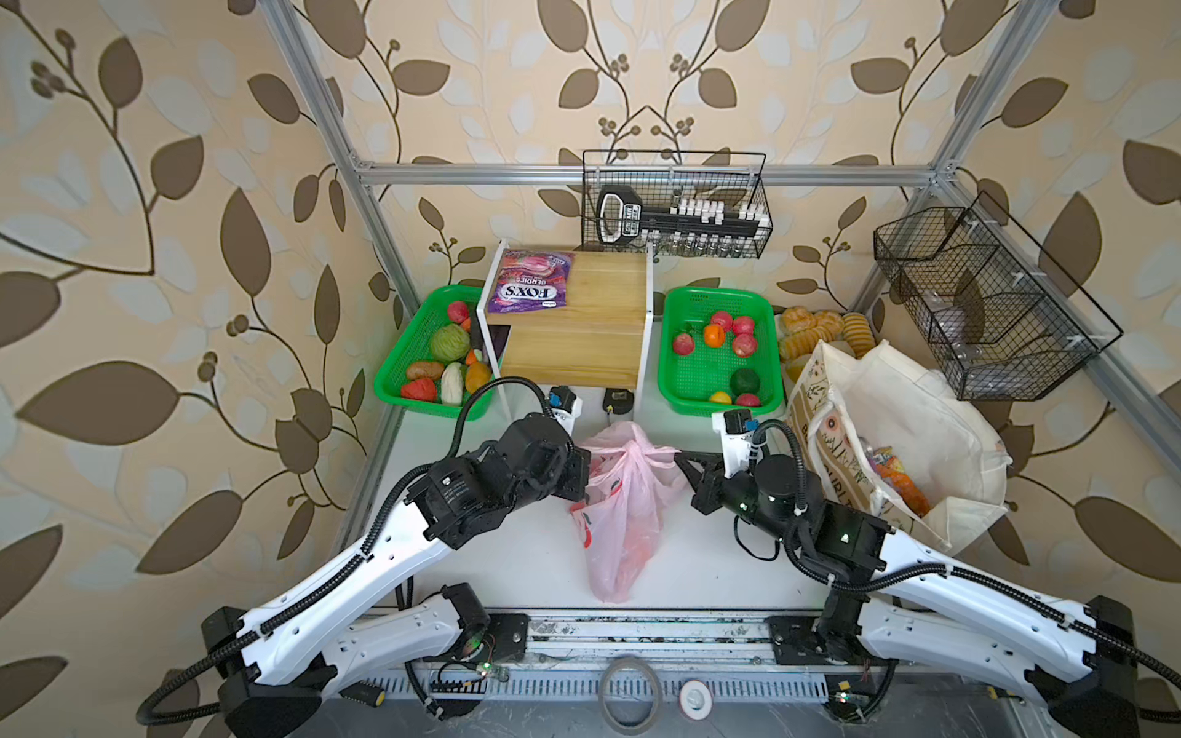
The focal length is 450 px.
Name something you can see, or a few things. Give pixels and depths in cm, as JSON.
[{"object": "red apple", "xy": [683, 345], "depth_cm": 111.0}, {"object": "grey tape roll", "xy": [631, 692], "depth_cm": 70.9}, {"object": "green avocado", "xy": [742, 381], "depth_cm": 102.8}, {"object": "green cabbage", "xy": [449, 342], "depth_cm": 105.8}, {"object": "red strawberry", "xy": [416, 388], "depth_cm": 99.9}]
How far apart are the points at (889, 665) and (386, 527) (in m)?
0.787
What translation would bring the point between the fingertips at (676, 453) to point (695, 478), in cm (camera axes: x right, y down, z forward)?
2.4, 3.2, -3.0
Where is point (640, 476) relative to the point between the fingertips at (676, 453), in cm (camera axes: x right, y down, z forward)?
-5.9, 3.0, -2.5
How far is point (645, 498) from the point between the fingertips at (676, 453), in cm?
8.4
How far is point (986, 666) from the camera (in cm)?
50.8
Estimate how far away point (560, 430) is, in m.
0.521
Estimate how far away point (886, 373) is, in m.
0.774
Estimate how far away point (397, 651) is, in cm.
54.7
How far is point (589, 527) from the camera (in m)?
0.702
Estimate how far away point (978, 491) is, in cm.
64.6
